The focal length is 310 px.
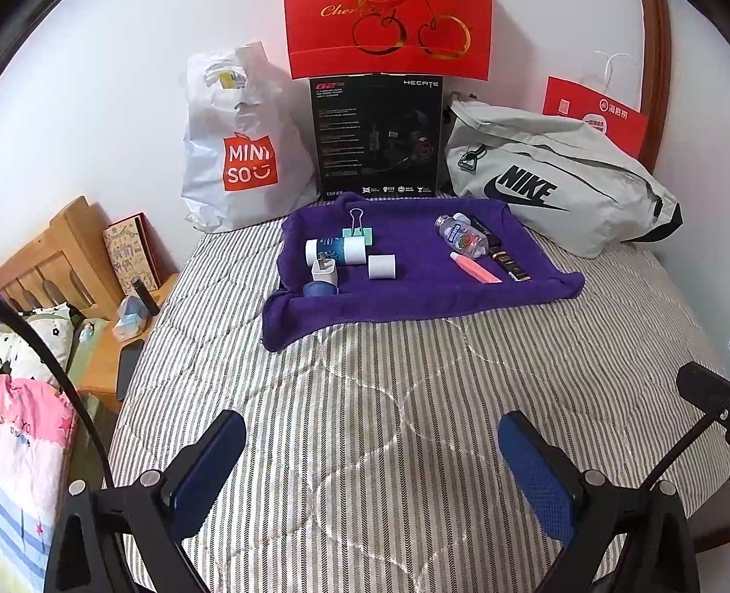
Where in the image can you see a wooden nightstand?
[104,349]

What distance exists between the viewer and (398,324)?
32.9 centimetres

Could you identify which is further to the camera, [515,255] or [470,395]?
[515,255]

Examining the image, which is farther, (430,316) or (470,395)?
(430,316)

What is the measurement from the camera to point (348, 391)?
0.27 m

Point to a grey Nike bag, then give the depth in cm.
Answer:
(559,185), 37.6 cm

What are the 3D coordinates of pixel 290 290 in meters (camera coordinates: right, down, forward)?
(-0.080, -0.007, 0.320)

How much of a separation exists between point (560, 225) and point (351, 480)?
1.497 ft

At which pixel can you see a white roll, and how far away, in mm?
[381, 267], 361 mm

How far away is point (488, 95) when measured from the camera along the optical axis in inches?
18.63

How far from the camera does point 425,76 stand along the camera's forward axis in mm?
387

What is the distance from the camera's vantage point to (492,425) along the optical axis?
0.771 feet

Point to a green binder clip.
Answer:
(358, 232)

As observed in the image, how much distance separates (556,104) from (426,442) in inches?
24.78

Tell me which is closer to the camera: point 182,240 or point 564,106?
point 564,106

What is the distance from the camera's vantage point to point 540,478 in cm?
6.8

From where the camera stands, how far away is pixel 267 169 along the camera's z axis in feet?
1.38

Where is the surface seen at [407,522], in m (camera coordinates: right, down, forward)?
(0.032, 0.170, 0.183)

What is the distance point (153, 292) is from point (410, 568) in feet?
2.80

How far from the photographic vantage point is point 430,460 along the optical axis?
0.22 meters

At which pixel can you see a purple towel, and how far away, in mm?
[416,299], 313 mm

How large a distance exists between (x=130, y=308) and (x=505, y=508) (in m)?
0.80

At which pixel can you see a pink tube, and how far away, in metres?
(475, 267), 0.367 metres
